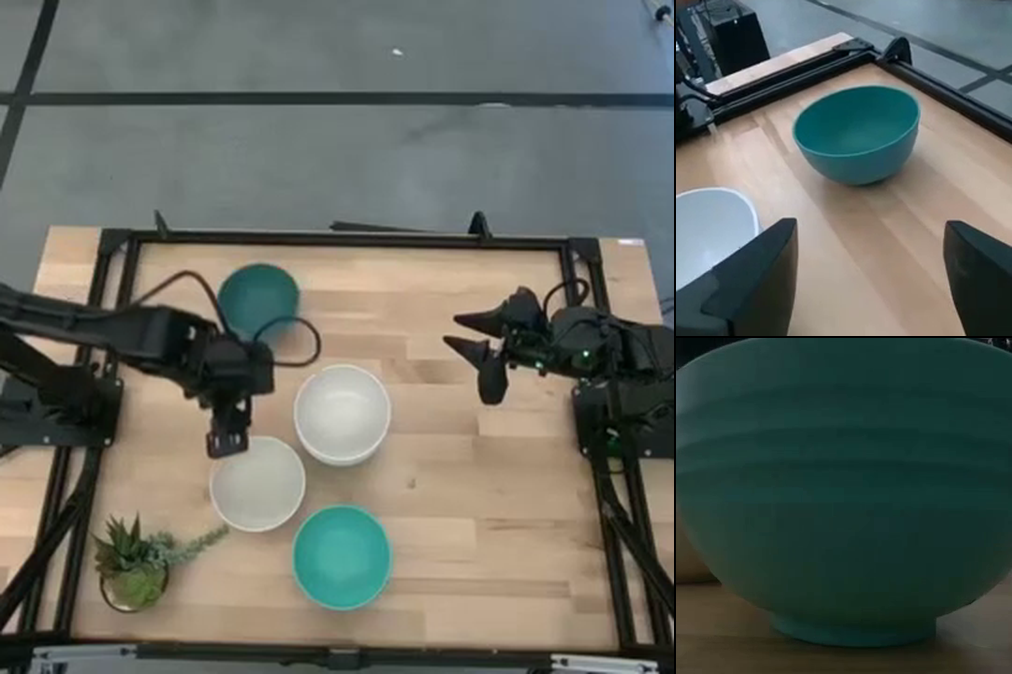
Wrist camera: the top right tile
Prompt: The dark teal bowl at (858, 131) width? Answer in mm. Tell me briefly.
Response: The dark teal bowl at (858, 131) measures 145 mm across.

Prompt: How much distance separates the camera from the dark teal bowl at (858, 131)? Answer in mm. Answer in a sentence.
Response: The scene depth at the dark teal bowl at (858, 131) is 538 mm.

